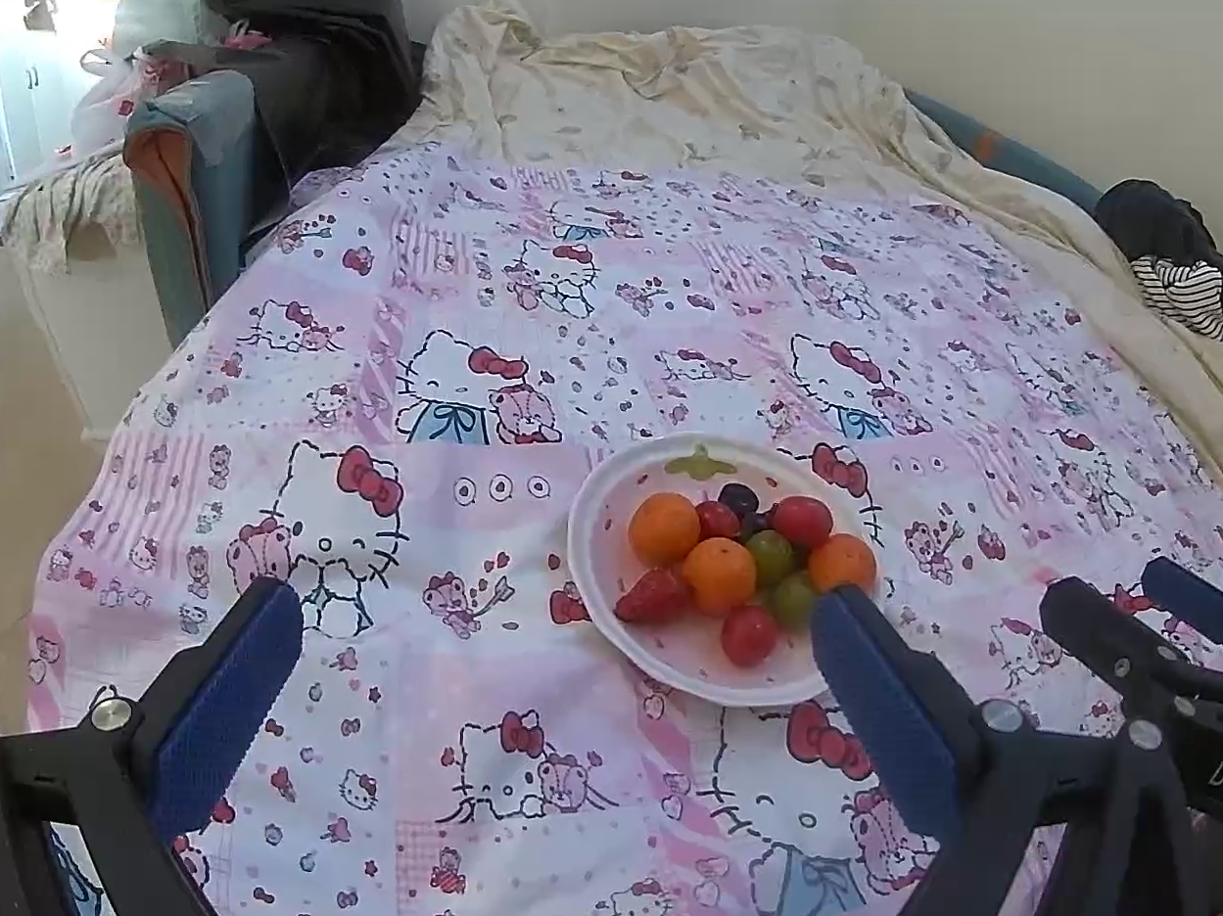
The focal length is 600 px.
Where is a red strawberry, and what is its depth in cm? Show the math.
Pixel: (662, 595)
Endpoints: (634, 622), (678, 577)
Size in the image = √((678 - 634)² + (622 - 577)²) = 63 px
Real size ≈ 3.4 cm
Distance = focal length × real size / size in the image = 600 × 3.4 / 63 = 32.4 cm
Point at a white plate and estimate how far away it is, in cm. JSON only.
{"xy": [679, 652], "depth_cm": 30.7}
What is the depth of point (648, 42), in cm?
128.3
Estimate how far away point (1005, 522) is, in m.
0.37
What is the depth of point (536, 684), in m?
0.27
